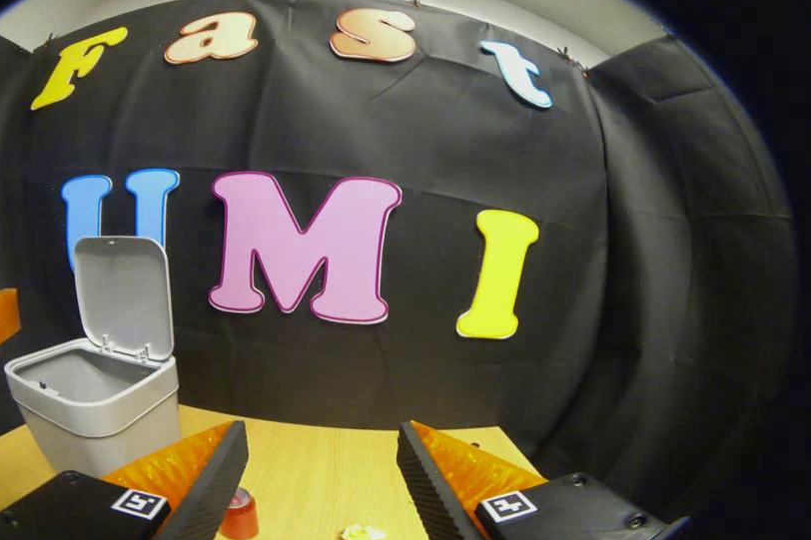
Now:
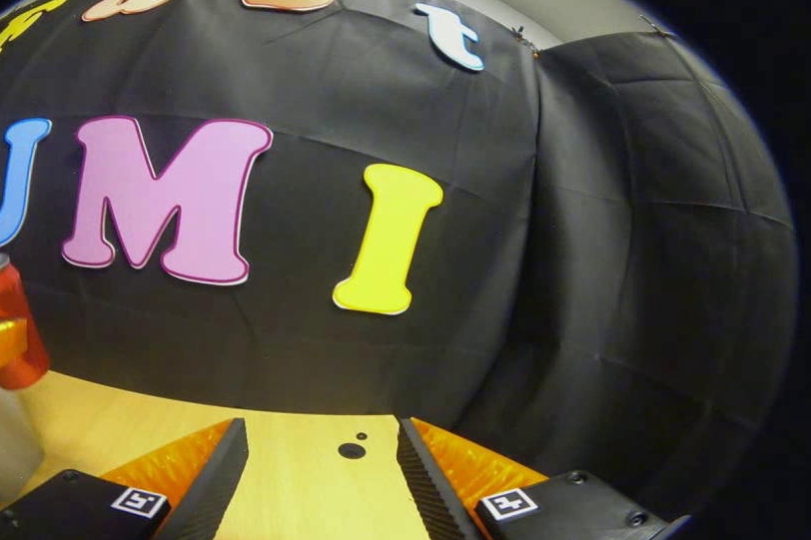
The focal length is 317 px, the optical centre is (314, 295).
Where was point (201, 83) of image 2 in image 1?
[325, 140]
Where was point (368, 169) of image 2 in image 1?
[479, 216]
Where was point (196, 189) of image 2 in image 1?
[340, 242]
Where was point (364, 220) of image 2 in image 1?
[479, 260]
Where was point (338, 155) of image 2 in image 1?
[454, 204]
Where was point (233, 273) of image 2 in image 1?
[375, 314]
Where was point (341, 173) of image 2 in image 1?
[457, 220]
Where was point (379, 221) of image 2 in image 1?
[491, 260]
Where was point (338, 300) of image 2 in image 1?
[460, 330]
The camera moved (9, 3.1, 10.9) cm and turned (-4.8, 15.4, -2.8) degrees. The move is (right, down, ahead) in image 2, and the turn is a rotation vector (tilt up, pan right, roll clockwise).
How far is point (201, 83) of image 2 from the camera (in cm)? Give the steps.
In image 1: (325, 140)
Lens distortion: too large to triangulate
Estimated depth ~ 40.7 cm
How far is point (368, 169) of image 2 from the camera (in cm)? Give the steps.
In image 1: (479, 216)
Lens distortion: too large to triangulate
Estimated depth ~ 51.3 cm
